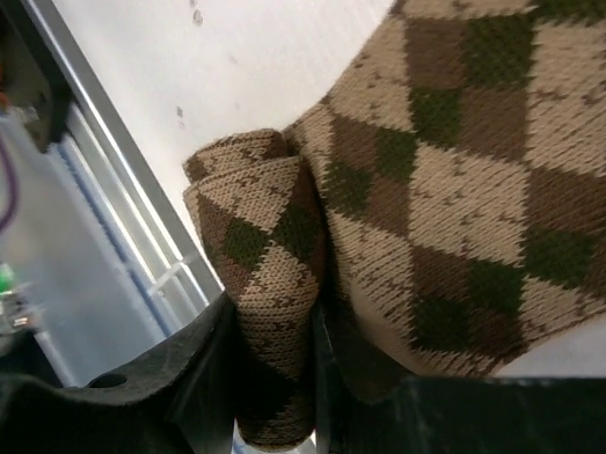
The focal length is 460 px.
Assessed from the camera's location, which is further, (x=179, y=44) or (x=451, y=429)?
(x=179, y=44)

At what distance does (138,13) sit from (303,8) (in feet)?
0.270

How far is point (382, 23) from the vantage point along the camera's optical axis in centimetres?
10.2

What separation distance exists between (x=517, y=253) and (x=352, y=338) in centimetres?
4.0

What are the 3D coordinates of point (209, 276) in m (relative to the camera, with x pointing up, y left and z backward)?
(-0.024, 0.045, -0.217)

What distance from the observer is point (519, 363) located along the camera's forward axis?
111mm

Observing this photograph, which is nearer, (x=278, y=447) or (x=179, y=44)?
(x=278, y=447)

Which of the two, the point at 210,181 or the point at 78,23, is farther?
the point at 78,23

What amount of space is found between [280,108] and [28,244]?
0.426 meters

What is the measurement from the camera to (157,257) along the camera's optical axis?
0.790 feet

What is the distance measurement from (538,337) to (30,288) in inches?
23.47

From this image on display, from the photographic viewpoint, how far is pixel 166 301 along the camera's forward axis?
0.255 meters

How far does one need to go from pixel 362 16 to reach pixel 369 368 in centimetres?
7.8

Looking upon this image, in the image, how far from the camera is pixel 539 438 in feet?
0.104

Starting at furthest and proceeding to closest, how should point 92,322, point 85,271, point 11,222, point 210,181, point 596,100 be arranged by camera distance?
point 11,222 → point 92,322 → point 85,271 → point 210,181 → point 596,100

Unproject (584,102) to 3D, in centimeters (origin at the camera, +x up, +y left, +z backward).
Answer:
(2.2, -4.9, -8.0)

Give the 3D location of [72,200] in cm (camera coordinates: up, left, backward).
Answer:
(1.7, 15.2, -29.6)

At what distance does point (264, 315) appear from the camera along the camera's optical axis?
117 mm

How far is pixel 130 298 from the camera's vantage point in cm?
29.2

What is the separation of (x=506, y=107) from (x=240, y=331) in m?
0.082

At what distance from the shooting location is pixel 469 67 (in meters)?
0.092

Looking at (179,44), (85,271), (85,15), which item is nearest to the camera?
(179,44)

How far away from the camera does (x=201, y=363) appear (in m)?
0.084
